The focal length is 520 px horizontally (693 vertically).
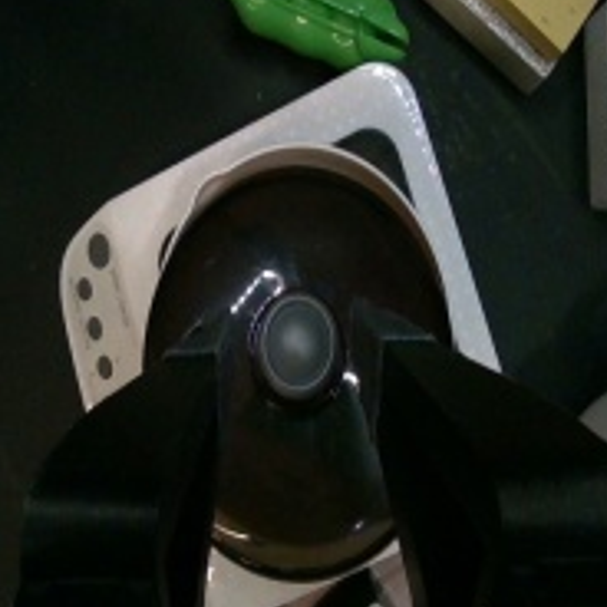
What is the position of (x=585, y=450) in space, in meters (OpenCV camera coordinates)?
(0.041, 0.016, 0.079)

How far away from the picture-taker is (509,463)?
0.077 meters

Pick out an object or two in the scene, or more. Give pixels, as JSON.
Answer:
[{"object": "pot", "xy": [295, 344]}, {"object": "white toy stove", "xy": [127, 278]}]

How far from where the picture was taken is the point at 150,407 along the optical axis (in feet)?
0.308

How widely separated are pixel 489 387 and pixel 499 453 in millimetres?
19

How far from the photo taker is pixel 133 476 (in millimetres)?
76

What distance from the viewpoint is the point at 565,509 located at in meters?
0.075

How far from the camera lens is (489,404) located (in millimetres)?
92

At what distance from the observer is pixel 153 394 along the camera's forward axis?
0.322 feet

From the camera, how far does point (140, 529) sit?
7.1 cm

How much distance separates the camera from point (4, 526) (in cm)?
27.2

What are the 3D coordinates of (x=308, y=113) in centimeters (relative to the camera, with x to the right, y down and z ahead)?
(0.2, -7.0, 25.2)

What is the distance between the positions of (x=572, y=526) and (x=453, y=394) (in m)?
0.025

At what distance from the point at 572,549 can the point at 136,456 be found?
0.063 m
